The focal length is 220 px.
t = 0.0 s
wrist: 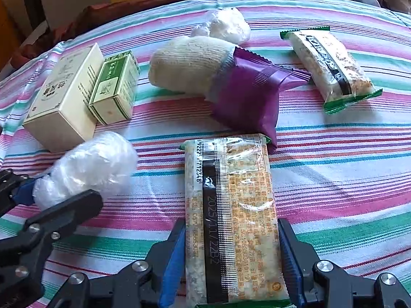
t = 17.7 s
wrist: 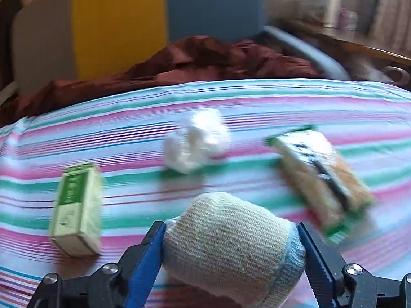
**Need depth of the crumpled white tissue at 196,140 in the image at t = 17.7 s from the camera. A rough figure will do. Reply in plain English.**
It's 0.18 meters away.

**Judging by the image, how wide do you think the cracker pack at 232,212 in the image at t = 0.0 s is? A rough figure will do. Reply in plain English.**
Around 0.05 meters, I'd say.

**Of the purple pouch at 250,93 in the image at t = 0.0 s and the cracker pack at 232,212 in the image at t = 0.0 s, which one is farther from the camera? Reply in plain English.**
That's the purple pouch.

